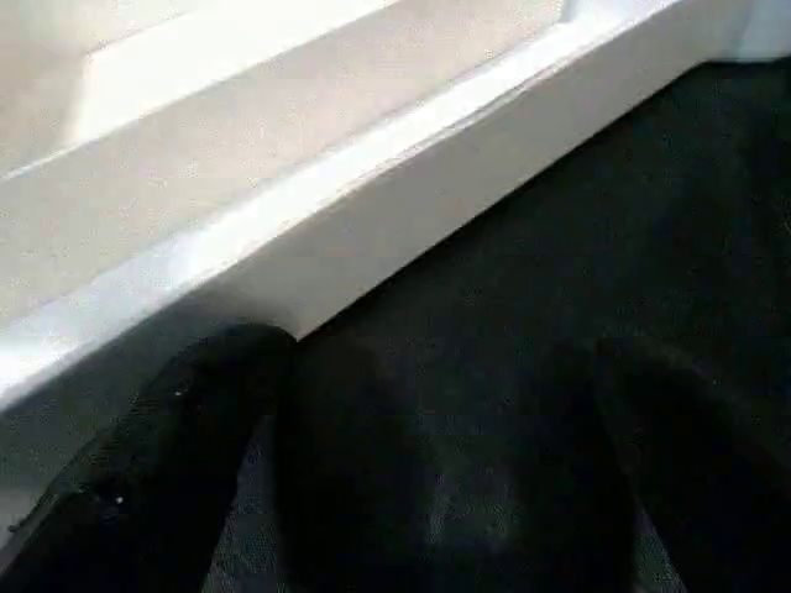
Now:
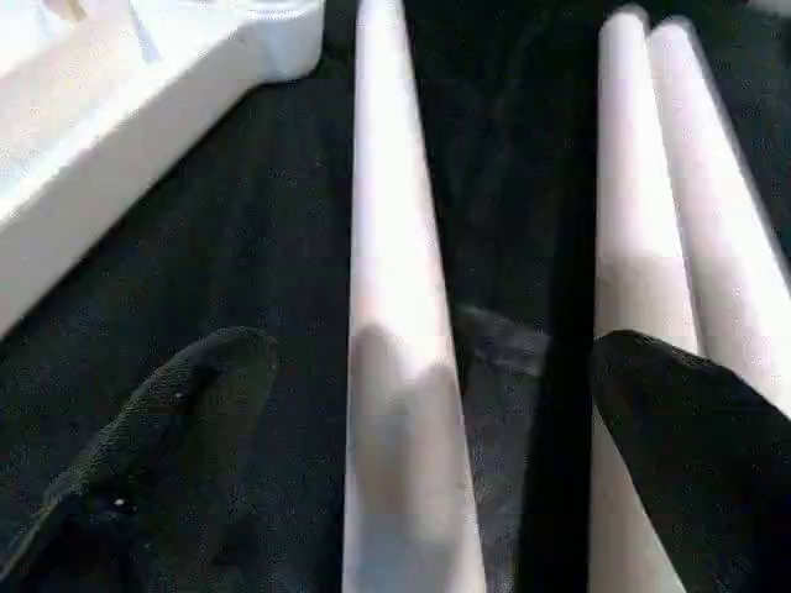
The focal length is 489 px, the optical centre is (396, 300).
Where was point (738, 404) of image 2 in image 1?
on the gripper
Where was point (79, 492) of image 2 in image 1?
on the gripper
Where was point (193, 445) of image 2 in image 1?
on the gripper
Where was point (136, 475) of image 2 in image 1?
on the gripper
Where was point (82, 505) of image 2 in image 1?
on the gripper
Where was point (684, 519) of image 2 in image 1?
on the gripper
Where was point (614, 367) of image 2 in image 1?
on the gripper
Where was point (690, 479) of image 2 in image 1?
on the gripper
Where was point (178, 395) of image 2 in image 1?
on the gripper
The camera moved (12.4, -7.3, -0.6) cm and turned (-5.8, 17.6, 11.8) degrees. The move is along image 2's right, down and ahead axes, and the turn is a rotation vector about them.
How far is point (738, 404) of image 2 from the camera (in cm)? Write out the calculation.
Same point in image 1: it moves with the camera, so can't triangulate
Depth: about 6.7 cm
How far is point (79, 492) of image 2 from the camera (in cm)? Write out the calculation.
Same point in image 1: it moves with the camera, so can't triangulate
Depth: about 5.4 cm
